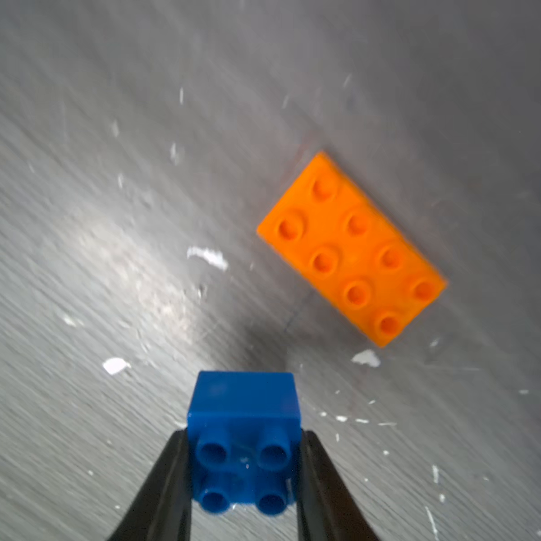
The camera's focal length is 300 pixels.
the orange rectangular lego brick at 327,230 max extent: 0.06 m
